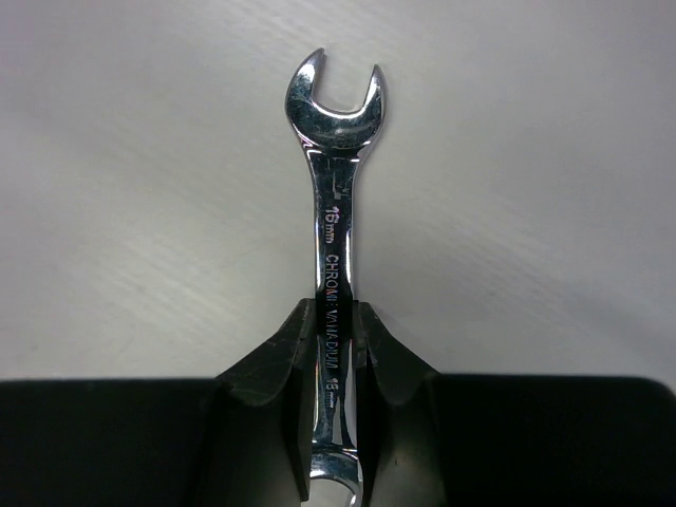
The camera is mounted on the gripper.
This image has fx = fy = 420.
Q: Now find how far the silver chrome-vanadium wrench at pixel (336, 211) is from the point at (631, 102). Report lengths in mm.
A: Roughly 99 millimetres
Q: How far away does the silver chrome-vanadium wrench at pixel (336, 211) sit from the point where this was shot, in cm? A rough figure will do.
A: Roughly 14 centimetres
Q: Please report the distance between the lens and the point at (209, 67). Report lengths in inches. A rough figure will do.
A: Roughly 5 inches
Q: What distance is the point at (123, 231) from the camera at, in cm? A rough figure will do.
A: Roughly 15 centimetres
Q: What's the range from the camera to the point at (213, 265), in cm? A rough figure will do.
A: Roughly 15 centimetres
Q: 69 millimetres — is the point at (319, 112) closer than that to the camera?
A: No
